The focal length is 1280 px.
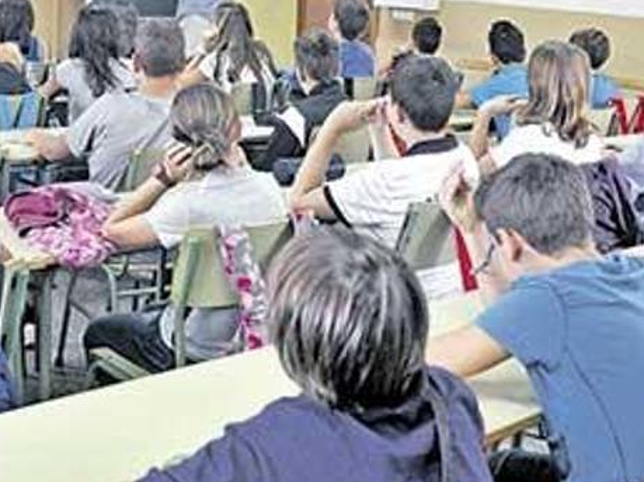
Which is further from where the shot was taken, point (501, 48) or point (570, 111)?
point (501, 48)

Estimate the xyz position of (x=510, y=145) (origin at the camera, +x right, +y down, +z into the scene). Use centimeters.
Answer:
(62, -32, 425)

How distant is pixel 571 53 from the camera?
4366mm

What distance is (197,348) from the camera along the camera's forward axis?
3.21 m

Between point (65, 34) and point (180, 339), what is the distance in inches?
284

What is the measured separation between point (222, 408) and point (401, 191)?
1.40 m

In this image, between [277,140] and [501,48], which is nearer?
[277,140]

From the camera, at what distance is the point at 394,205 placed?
347 centimetres

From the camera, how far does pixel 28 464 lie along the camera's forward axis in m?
1.92

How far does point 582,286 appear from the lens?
2.07 m

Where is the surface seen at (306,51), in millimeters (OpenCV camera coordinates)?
(-68, -839, 5658)

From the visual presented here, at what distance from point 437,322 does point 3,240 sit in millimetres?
1226

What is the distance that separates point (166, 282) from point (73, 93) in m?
2.10

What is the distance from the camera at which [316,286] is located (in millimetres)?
1571

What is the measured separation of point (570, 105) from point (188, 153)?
1625 millimetres

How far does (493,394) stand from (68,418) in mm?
770

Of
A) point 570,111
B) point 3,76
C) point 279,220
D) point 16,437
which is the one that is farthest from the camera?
point 3,76

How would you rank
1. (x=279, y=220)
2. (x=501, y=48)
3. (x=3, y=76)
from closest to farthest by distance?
(x=279, y=220), (x=3, y=76), (x=501, y=48)

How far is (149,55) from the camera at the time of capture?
468 cm

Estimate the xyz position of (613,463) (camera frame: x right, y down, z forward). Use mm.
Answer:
(470, 358, 2076)

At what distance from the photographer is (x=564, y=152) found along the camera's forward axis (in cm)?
418

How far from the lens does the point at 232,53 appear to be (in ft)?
21.0

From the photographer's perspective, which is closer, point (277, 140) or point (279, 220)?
point (279, 220)
